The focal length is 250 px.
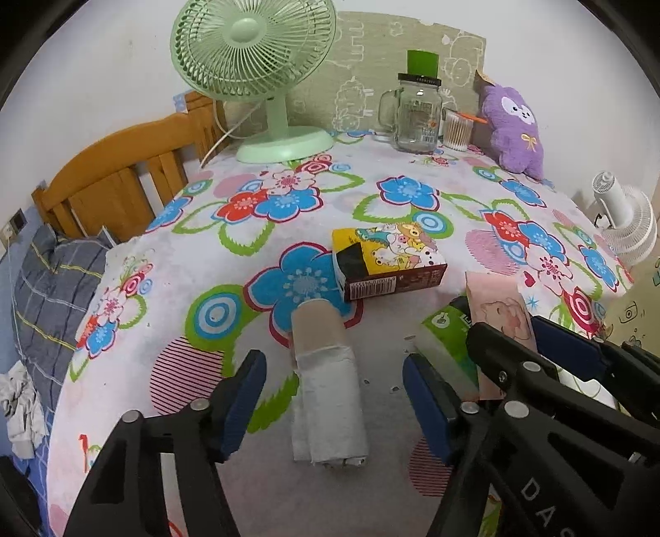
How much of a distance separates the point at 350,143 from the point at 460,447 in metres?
0.464

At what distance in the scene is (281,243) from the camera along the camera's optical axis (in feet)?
0.699

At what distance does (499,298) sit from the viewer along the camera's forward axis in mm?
119

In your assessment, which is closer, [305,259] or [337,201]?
[305,259]

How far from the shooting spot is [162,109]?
37.8 cm

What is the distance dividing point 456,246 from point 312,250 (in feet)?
0.415

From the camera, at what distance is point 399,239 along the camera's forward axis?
0.562 feet

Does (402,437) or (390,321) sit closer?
(402,437)

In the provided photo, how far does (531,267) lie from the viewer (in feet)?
0.621

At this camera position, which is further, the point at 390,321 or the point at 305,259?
the point at 305,259

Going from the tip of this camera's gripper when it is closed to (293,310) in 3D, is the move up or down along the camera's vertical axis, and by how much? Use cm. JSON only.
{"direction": "up", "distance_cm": 2.1}

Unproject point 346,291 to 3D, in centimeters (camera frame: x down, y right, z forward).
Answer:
(0.2, 0.9, 16.1)

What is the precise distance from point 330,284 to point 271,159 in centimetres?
27.1

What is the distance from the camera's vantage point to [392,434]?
0.370 ft

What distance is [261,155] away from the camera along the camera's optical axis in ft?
1.135

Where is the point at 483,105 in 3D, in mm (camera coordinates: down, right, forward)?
(-375, 308, 349)

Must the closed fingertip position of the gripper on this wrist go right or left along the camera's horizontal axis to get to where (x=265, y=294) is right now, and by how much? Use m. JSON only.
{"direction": "left", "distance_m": 0.047}

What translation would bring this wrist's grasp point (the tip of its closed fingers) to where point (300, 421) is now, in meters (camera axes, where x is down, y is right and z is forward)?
(0.033, -0.016, -0.015)

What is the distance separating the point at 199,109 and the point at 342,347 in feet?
1.762

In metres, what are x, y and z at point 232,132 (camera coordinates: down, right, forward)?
(-0.350, -0.225, 0.460)

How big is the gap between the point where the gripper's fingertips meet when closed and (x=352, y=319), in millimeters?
37

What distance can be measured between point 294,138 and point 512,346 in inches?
16.35

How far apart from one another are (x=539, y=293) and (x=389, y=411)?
170mm

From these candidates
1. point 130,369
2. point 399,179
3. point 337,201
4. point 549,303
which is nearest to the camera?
point 130,369

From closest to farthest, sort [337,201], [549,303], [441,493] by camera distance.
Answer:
[441,493] → [549,303] → [337,201]

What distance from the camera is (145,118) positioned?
14.95 inches

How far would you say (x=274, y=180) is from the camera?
0.301m
